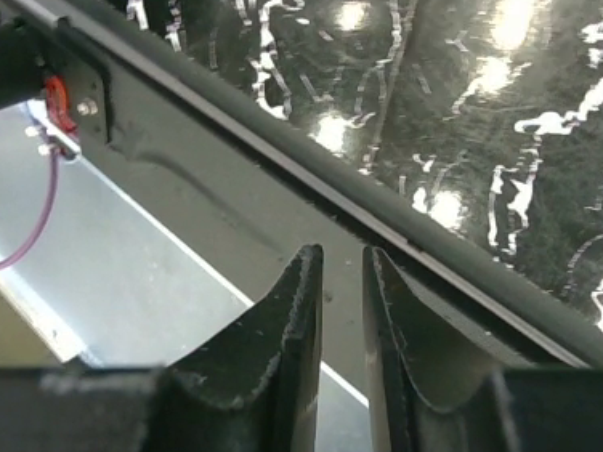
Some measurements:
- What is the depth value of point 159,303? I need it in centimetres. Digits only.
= 59.6
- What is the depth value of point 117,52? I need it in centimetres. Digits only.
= 45.6
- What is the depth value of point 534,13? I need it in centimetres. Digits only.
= 22.8
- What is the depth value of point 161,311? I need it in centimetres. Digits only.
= 60.1
